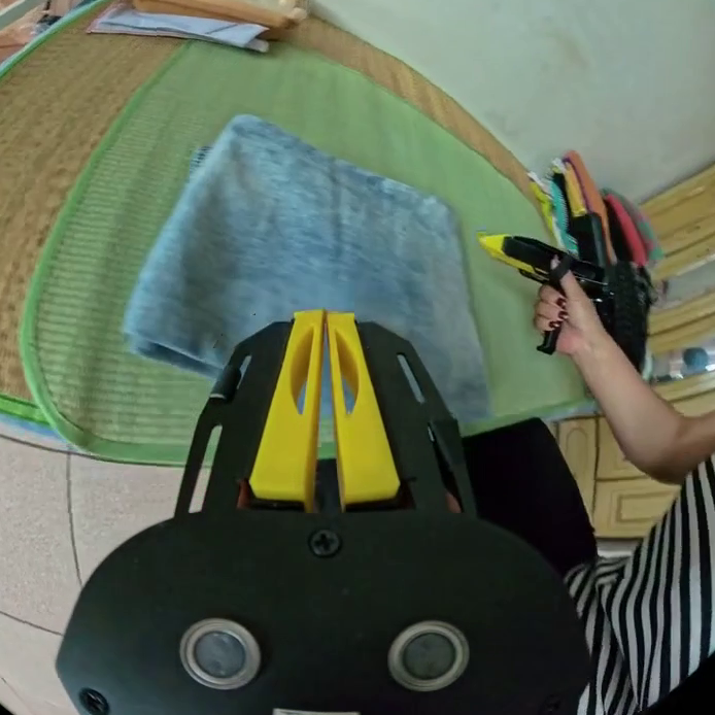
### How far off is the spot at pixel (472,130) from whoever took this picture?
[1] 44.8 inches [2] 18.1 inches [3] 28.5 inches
3

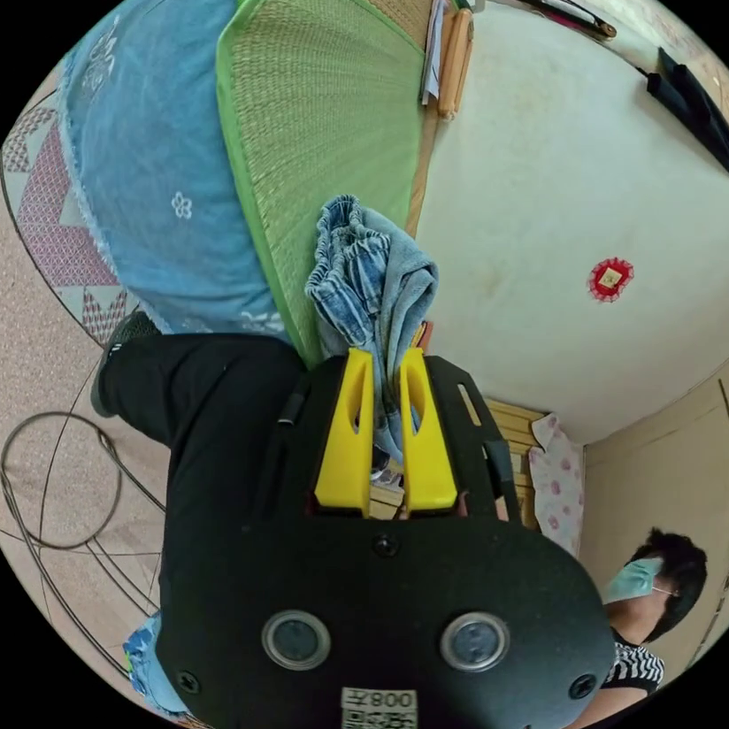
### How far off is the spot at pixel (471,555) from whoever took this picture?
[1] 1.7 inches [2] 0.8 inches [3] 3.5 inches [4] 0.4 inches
1

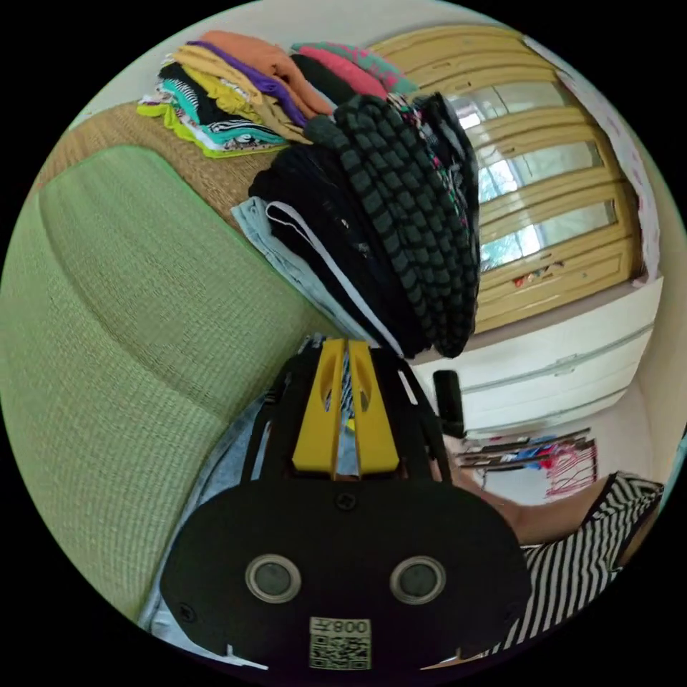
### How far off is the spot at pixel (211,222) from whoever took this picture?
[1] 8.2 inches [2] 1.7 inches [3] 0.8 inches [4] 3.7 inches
1

